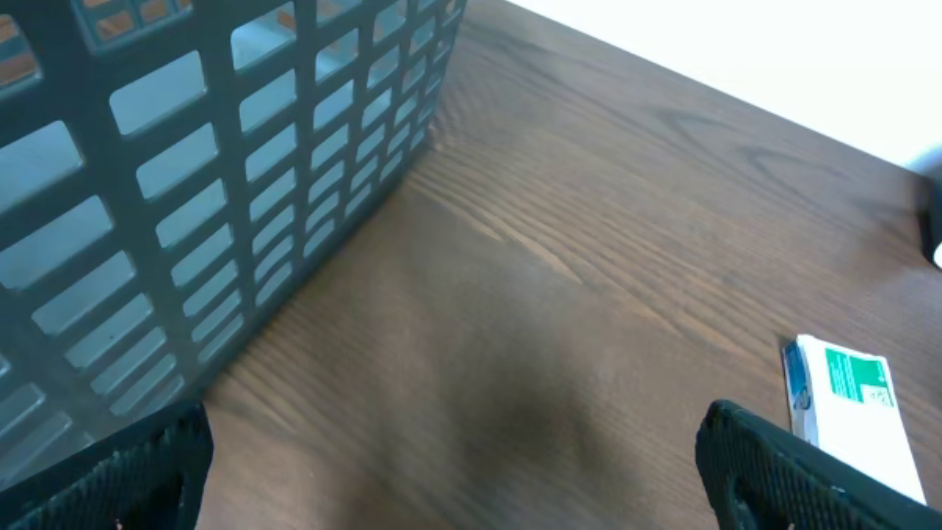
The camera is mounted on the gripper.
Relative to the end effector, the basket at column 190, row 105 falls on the left.
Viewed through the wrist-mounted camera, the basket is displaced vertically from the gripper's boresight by 48 mm up.
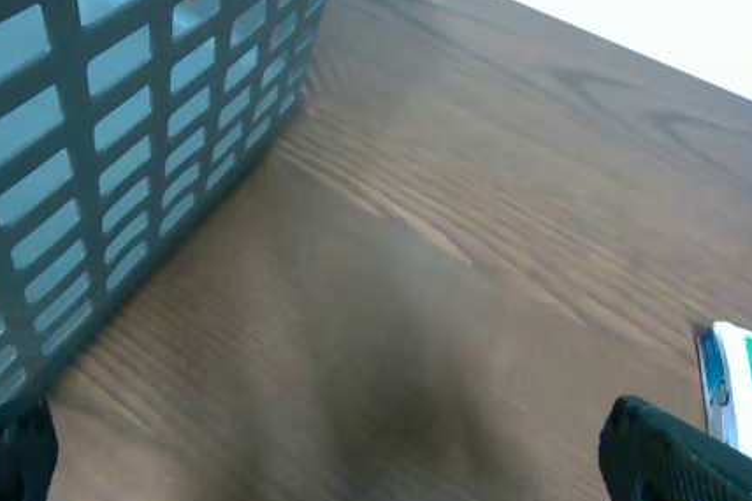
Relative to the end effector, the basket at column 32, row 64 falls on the left.
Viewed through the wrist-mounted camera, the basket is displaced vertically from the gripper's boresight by 48 mm up.
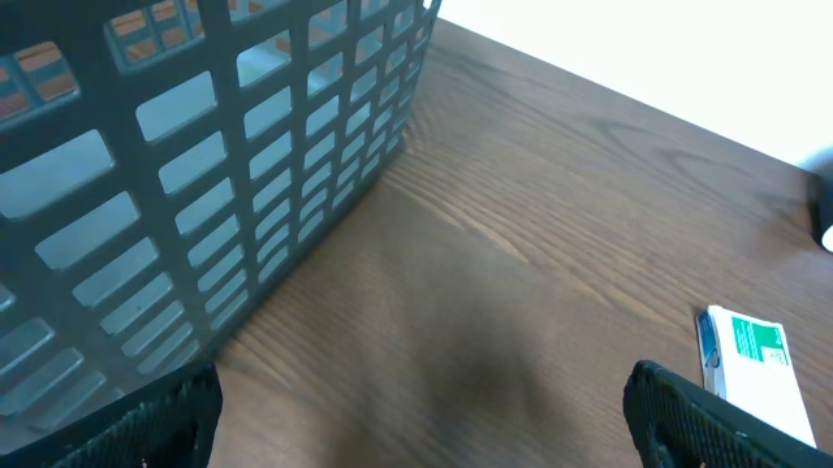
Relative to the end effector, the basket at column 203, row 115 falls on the left.
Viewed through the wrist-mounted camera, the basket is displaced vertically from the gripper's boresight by 48 mm up.
